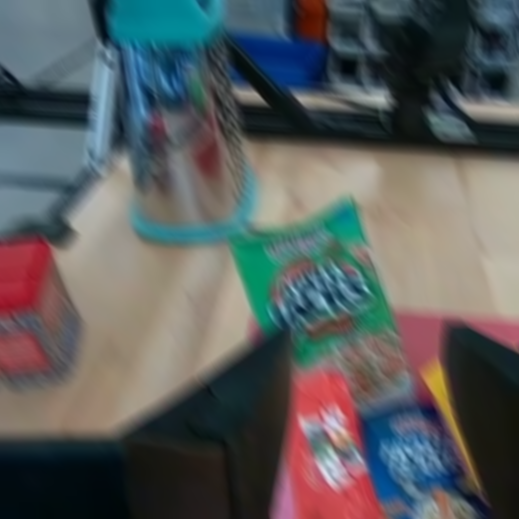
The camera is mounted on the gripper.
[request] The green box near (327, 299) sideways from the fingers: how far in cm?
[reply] 0.8 cm to the left
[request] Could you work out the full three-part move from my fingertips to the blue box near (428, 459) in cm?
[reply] 4.8 cm to the right, 13.5 cm down, 10.6 cm forward
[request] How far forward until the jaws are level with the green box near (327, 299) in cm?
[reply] 13.8 cm
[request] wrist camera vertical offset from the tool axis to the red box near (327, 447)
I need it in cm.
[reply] 6.9 cm down
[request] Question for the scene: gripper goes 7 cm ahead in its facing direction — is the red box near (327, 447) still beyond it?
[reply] no
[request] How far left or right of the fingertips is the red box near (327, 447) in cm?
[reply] 0.8 cm to the left
